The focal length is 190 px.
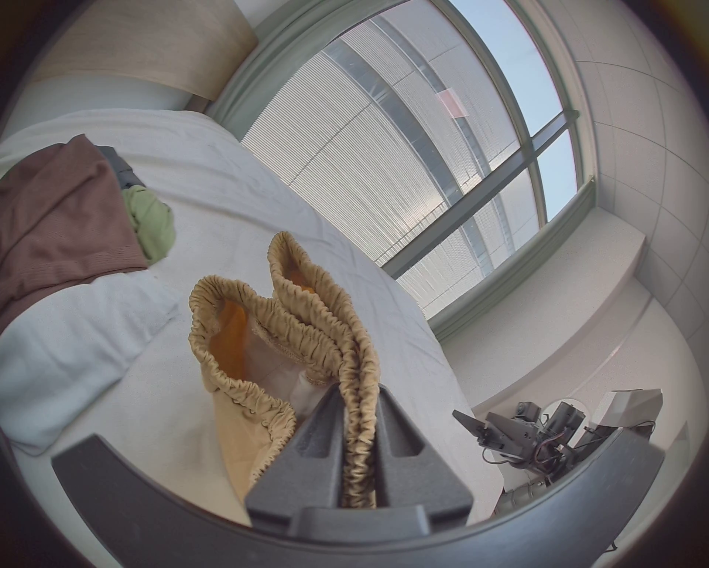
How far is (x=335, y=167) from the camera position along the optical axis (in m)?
1.033

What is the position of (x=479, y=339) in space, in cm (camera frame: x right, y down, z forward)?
(127.4, 56.0, 170.8)

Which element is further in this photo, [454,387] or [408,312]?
[408,312]

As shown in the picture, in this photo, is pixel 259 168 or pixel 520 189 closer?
pixel 259 168

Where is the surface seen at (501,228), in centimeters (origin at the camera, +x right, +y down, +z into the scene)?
(128.0, -48.9, 138.3)

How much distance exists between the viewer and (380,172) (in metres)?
1.093

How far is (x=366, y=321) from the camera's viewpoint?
1.903ft

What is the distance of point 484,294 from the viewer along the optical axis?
1608 millimetres

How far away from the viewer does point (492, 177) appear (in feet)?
3.814

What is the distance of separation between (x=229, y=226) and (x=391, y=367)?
0.536 m

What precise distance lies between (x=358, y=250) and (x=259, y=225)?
0.752 m

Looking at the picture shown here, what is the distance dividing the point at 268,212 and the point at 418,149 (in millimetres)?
1060

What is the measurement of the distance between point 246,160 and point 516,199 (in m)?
1.956

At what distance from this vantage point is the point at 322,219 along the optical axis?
95.6cm

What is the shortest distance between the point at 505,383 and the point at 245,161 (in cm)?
242.4

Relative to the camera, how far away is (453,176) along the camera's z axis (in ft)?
3.846

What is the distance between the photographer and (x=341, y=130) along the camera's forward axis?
91.2 centimetres

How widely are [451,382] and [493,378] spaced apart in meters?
1.041

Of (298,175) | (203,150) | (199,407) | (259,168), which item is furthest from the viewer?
(298,175)

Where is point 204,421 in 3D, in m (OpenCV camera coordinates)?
(-0.154, 0.139, 0.138)

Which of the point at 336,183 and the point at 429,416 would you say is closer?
the point at 429,416

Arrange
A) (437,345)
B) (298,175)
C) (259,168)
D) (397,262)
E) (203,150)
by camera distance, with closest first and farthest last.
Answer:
1. (203,150)
2. (259,168)
3. (298,175)
4. (437,345)
5. (397,262)

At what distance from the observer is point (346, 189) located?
1.122m
